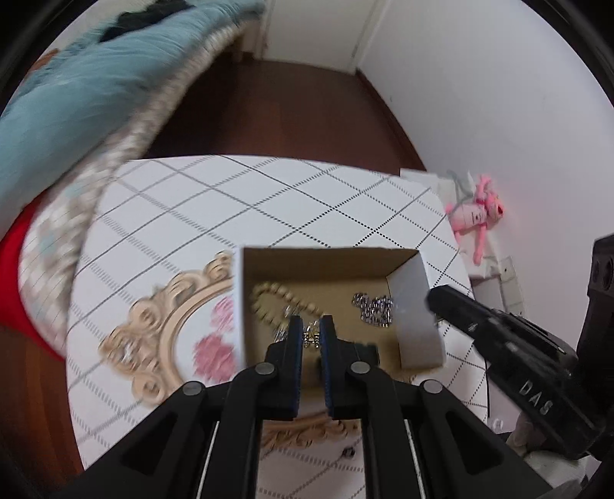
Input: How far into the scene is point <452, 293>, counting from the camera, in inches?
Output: approx. 5.0 in
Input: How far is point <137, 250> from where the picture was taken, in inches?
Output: approx. 8.5 in
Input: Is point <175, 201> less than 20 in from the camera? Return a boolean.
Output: true
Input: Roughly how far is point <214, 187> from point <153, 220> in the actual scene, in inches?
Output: approx. 3.5 in
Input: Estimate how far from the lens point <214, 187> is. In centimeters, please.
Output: approx. 27.4 cm
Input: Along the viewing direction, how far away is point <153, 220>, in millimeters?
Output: approx. 236 mm
